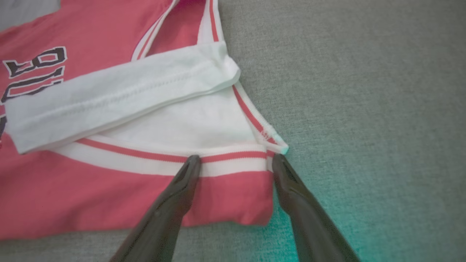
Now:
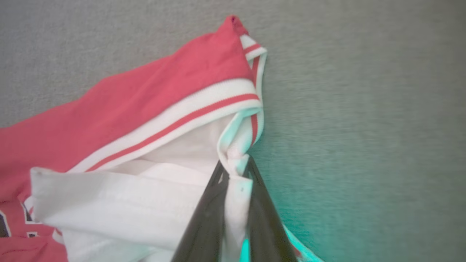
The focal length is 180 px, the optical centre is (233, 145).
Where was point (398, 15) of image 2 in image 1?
[409, 69]
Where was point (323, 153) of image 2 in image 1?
[362, 229]
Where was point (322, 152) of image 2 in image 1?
[361, 227]
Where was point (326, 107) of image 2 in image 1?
[356, 172]
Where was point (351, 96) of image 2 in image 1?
[381, 157]
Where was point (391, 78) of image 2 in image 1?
[418, 134]
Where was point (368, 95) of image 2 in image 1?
[398, 155]
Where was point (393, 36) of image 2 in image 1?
[409, 91]
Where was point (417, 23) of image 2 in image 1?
[429, 76]
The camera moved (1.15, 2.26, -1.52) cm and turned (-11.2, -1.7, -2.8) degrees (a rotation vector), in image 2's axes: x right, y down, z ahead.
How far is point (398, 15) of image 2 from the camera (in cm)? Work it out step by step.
Same point in image 1: (409, 69)
Lens distortion: too large to triangulate
Depth by eye: about 11.5 cm
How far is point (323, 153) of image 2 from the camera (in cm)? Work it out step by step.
Same point in image 1: (362, 229)
Lens distortion: small
With the camera's turn undone = (362, 229) rotated by (11.2, 1.7, 2.8) degrees = (357, 196)
Disparity in y = 196 - 153 = 43 px
Pixels from centre = 196 - 145 = 51 px
Depth = (focal length * move down - pixels from centre * move ahead) / disparity = (180 * 2.26 - 51 * (-1.52)) / 43 = (406.8 - (-77.52)) / 43 = 484.32 / 43 = 11.3 cm
